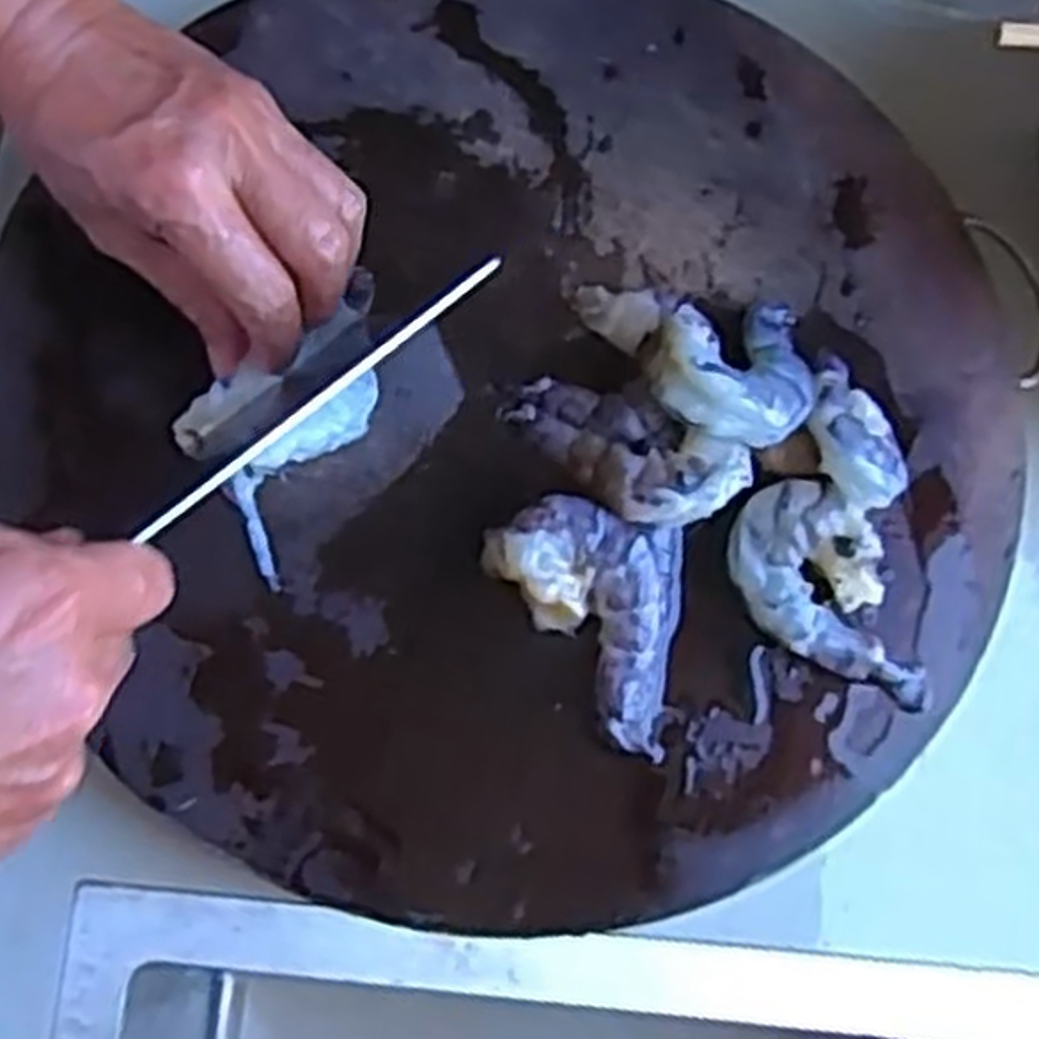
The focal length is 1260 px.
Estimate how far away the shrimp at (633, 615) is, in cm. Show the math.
Edges: (614, 515), (615, 747)
Actual size: about 7.8 cm
Size in the image = sqrt((615 - 614)^2 + (747 - 515)^2) = 232 px
Depth = focal length * actual size / size in the image = 1260 * 7.8 / 232 = 42.4 cm
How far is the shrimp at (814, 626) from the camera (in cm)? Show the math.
Edges: (801, 478), (904, 709)
Actual size: about 8.5 cm
Size in the image = sqrt((904 - 801)^2 + (709 - 478)^2) = 253 px
Depth = focal length * actual size / size in the image = 1260 * 8.5 / 253 = 42.3 cm
